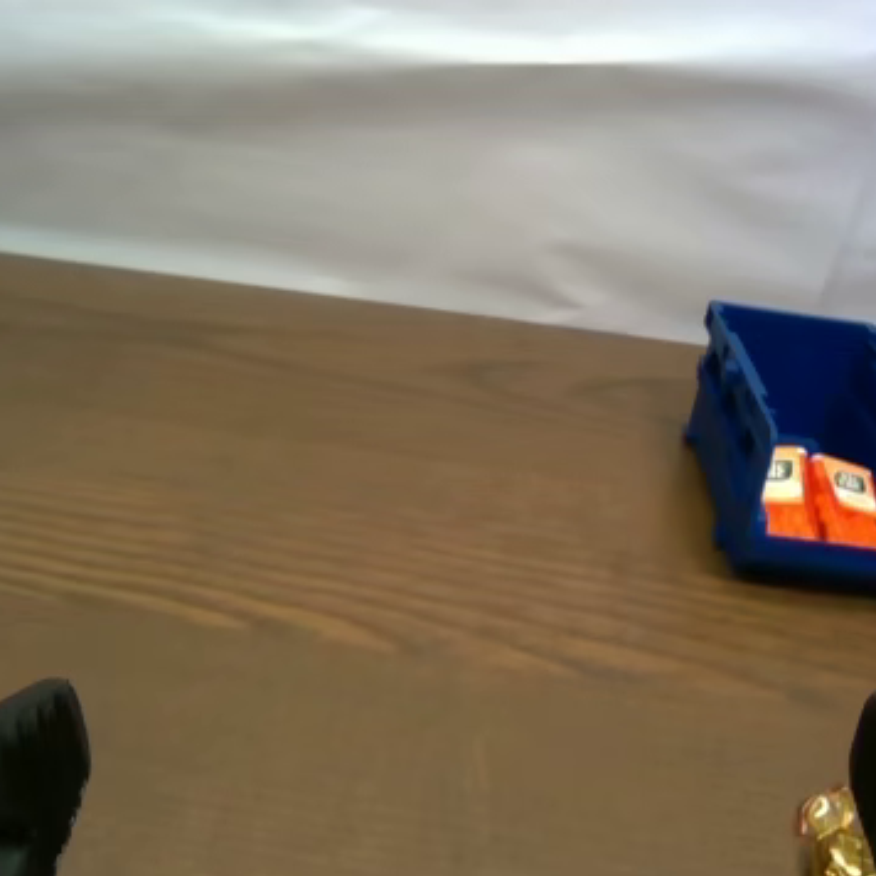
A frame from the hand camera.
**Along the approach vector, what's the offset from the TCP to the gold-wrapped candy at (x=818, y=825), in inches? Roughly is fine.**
5

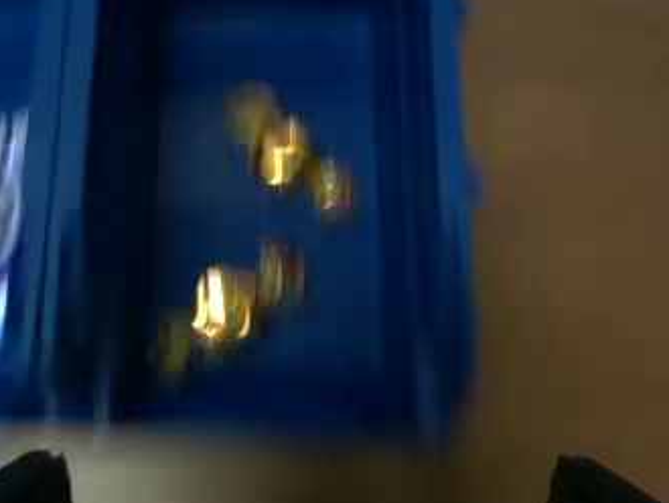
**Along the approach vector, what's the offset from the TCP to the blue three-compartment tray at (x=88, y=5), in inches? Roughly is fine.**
4

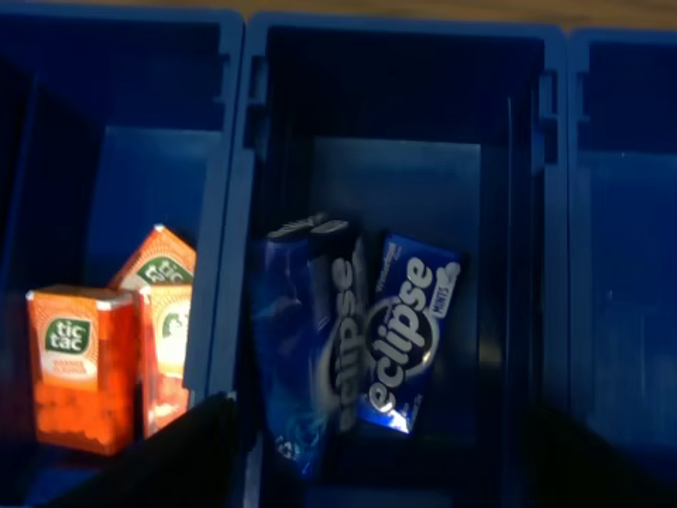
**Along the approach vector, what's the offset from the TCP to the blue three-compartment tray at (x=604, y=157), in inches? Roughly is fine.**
6

